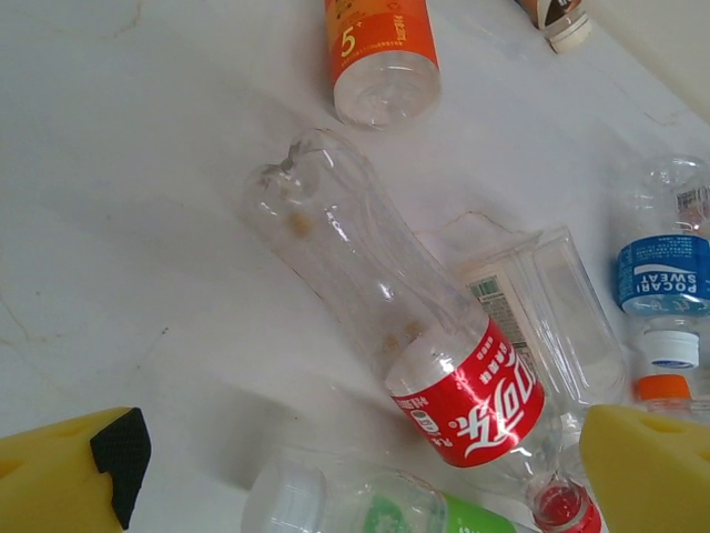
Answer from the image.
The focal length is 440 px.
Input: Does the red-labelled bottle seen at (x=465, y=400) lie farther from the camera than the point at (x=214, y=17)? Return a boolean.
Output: False
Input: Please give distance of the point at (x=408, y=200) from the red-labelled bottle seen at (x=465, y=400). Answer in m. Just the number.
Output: 0.132
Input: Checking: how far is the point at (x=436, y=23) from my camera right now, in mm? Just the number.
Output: 329
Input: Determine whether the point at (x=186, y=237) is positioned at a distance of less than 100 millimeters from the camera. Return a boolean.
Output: False
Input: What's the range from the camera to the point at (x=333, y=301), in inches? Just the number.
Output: 8.8
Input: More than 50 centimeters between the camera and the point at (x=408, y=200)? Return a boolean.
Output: False
